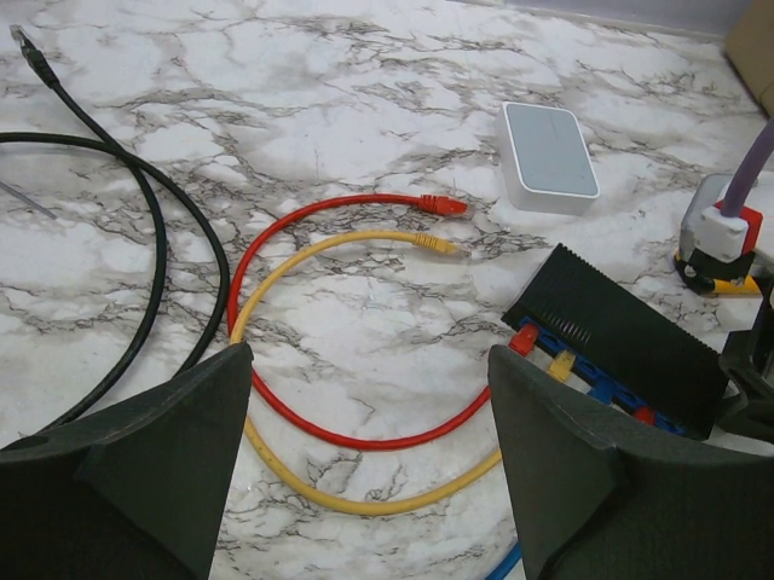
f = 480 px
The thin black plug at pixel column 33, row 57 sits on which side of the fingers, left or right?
left
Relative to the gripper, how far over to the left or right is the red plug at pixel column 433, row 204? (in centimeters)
3.8 centimeters right
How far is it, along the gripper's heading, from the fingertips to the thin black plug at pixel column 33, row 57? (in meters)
0.265 meters
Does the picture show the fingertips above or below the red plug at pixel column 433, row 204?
below
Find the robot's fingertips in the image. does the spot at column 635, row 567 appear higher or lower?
lower
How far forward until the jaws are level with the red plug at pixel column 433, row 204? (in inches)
7.7 inches
